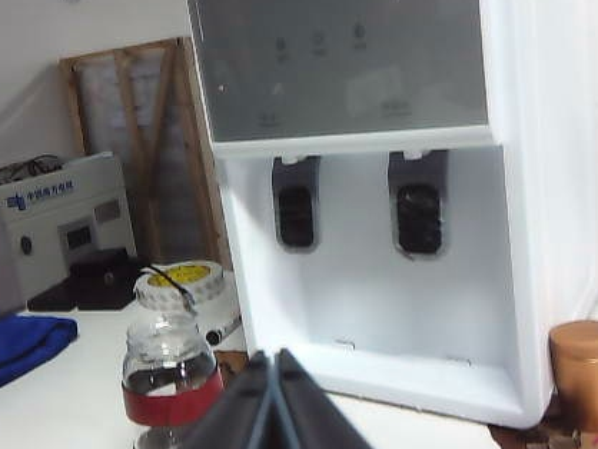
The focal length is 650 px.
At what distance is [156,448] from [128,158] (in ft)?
6.961

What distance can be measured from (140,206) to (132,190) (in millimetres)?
70

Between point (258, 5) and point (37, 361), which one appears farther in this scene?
point (37, 361)

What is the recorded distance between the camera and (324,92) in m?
0.481

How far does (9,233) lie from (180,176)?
2.152 feet

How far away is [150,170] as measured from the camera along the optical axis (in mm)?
2350

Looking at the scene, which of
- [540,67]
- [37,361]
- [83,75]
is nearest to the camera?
[540,67]

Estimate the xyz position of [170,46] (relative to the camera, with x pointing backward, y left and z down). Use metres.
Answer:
(-2.184, 0.438, -0.610)

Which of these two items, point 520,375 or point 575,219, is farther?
point 575,219

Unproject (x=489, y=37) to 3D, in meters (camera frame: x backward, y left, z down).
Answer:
(-0.416, -0.121, -0.118)

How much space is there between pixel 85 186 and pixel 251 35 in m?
1.684

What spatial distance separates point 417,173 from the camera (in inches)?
18.70

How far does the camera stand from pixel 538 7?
0.466m

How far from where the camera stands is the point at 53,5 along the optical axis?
8.790 feet

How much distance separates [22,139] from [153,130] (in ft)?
1.855

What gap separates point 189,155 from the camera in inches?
88.42

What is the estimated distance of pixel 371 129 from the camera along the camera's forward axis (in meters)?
0.467

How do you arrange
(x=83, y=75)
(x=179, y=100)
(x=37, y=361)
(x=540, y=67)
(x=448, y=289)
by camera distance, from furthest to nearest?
(x=83, y=75) > (x=179, y=100) > (x=37, y=361) > (x=448, y=289) > (x=540, y=67)

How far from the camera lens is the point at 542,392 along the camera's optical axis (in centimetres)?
48.0

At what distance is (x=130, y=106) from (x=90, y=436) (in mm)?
1915

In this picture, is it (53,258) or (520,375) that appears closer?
(520,375)

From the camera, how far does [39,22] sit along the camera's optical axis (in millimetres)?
2605

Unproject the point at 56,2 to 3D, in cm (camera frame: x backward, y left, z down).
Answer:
(-269.8, 103.6, -95.1)
